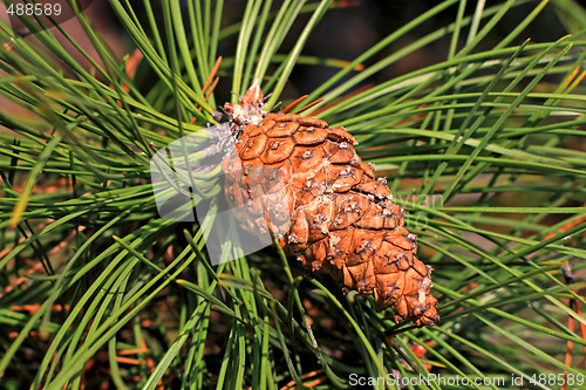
- The pine cone at <325, 206>: how long? Answer in a sentence.
- The longest measurement of the pine cone at <325, 206> is around 8 centimetres.
- How far is the pine cone at <325, 206> from me, looking through this camera? Answer in a sentence.
- The distance from the camera to the pine cone at <325, 206> comes out to 15 centimetres.
